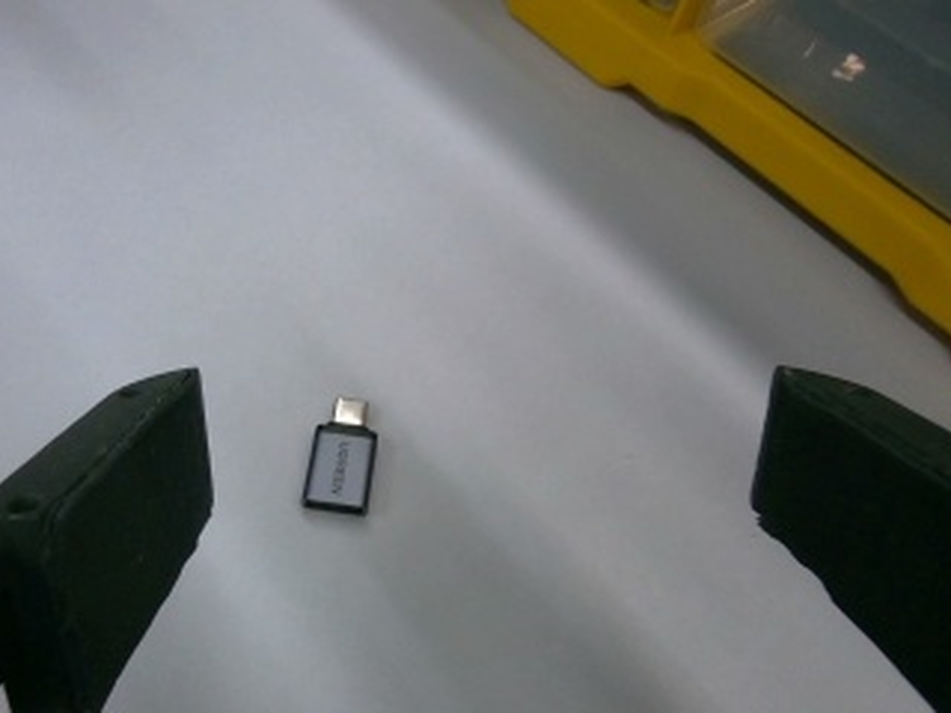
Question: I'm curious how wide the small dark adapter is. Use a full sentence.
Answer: The physical width of the small dark adapter comes out to 1.4cm.

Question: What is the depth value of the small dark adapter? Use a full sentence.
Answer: Seen from the camera, the small dark adapter lies at a depth of 14.6cm.

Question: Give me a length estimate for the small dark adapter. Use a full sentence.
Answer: The object referred to as the small dark adapter is roughly 2.6cm long.

